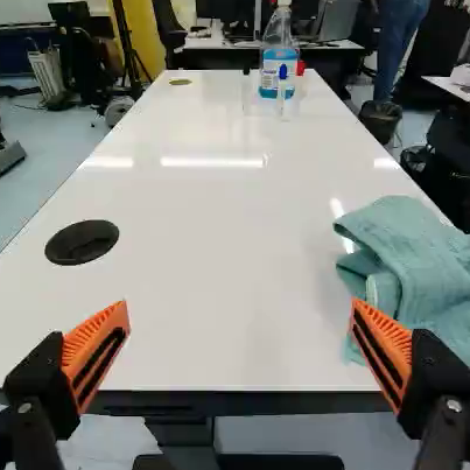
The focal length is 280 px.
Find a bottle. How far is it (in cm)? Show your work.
Position in the image: (278, 43)
Edge pixels: (262, 36), (291, 38)
Apparent size = √((291 − 262)² + (38 − 36)²) = 29 px
True size ≈ 6.9 cm
Depth = focal length × true size / apparent size = 280 × 6.9 / 29 = 66.6 cm
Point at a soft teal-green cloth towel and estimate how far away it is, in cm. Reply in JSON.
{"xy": [456, 285], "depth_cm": 22.3}
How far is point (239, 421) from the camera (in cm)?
87.7
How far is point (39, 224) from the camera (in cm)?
39.2
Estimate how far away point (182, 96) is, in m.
0.852
